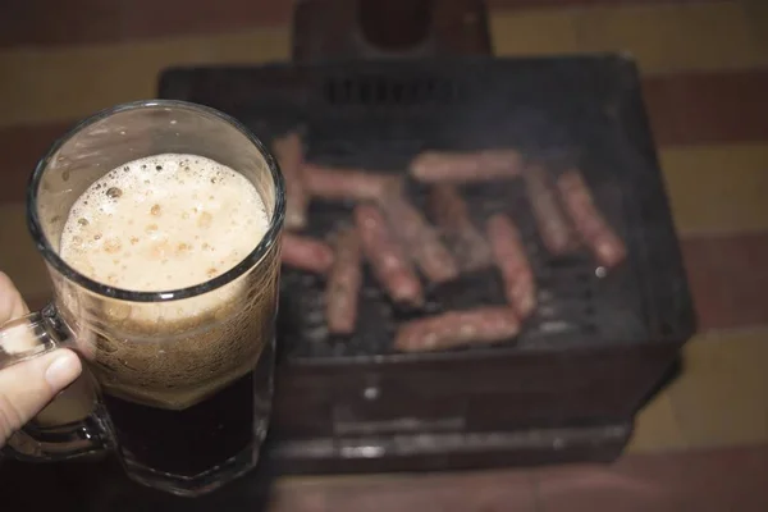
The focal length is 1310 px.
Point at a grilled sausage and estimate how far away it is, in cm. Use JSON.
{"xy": [466, 165], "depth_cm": 91.4}
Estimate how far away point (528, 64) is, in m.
0.917
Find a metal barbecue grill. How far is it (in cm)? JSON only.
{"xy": [575, 297], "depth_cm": 90.1}
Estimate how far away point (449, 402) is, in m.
0.845
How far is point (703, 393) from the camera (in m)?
0.925
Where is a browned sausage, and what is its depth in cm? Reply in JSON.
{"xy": [457, 329], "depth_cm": 83.7}
